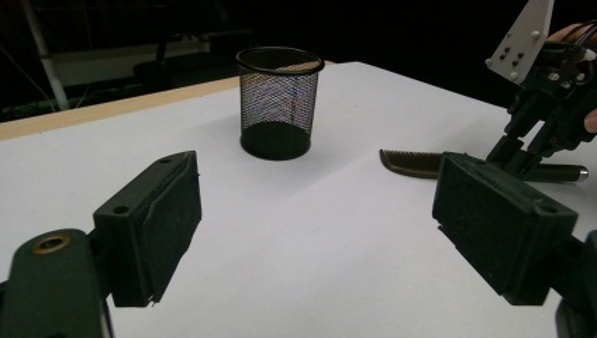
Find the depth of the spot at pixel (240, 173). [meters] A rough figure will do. Roughly 0.31 m
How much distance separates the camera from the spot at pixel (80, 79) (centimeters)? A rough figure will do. Roughly 143 cm
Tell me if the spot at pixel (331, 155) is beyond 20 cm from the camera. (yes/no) Yes
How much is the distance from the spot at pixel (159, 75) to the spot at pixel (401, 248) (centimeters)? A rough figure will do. Roughly 102 cm
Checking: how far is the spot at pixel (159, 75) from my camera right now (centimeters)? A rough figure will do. Roughly 102 cm
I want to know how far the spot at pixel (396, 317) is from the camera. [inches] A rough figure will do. Roughly 8 in
